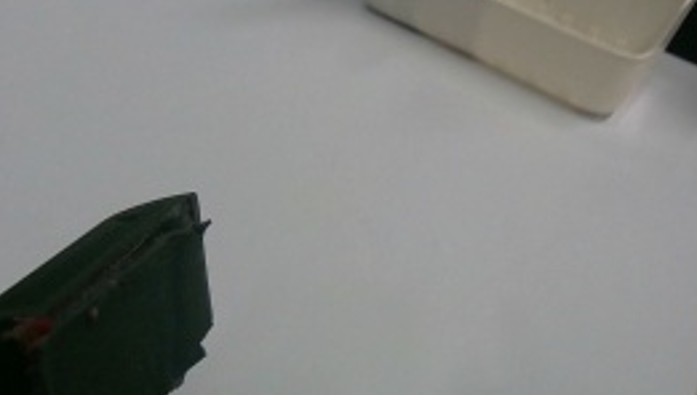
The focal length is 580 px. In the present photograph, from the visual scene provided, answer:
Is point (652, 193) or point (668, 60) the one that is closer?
point (652, 193)

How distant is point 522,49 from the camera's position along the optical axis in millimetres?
378

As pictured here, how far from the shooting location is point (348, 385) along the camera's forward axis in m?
0.20

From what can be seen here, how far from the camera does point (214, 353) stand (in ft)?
0.67

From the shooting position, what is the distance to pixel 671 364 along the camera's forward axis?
0.23 m

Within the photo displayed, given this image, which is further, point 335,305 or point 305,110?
point 305,110

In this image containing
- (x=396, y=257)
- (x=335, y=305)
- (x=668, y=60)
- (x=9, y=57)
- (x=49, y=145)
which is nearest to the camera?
(x=335, y=305)

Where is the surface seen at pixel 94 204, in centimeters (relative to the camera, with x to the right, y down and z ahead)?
(-10.1, 0.3, 25.1)

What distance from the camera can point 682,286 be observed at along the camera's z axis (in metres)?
0.26

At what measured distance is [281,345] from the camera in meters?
0.21

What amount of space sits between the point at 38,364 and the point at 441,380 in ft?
0.55

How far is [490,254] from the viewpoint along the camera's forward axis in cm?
26.1

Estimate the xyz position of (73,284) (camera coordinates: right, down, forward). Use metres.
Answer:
(-0.029, 0.009, 0.067)

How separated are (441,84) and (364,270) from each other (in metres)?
0.18

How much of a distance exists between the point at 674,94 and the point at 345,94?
27.5 centimetres

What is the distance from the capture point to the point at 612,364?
0.22m

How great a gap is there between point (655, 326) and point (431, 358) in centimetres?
10.8
